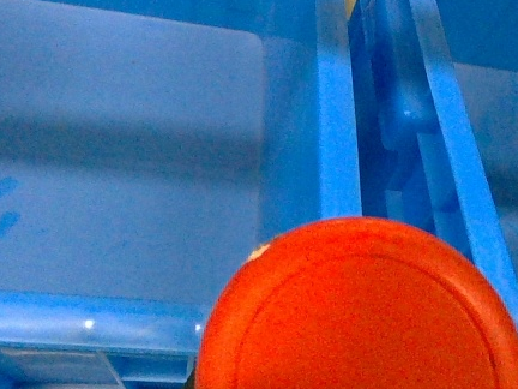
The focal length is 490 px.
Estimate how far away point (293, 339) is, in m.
0.062
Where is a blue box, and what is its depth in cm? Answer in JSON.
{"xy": [506, 24], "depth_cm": 41.8}
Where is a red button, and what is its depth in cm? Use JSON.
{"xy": [359, 340], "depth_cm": 6.2}
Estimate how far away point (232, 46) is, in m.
0.409
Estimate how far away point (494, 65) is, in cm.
46.1
